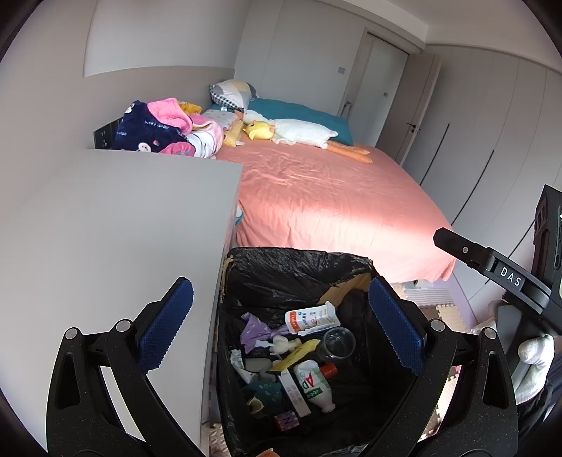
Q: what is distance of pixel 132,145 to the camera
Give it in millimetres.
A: The depth is 519 millimetres.
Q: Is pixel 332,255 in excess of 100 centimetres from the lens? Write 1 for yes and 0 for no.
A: 0
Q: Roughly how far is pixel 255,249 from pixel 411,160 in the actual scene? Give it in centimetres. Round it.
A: About 285 centimetres.
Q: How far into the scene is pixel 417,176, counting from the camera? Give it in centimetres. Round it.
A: Its depth is about 234 centimetres.
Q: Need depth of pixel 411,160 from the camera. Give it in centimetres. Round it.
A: Maybe 244 centimetres.
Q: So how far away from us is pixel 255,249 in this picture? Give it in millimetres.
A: 416 millimetres from the camera.
